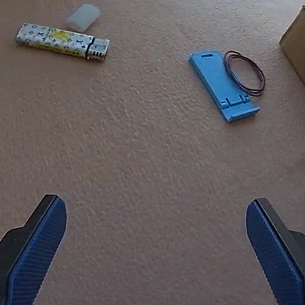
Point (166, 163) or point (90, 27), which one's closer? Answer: point (166, 163)
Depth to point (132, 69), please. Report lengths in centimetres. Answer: 27.5 cm
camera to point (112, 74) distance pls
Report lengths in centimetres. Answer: 26.6 cm
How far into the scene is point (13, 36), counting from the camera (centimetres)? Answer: 25.7 cm
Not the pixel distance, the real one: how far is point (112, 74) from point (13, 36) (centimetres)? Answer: 10.8 cm
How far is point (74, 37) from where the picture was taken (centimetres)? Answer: 26.1 cm
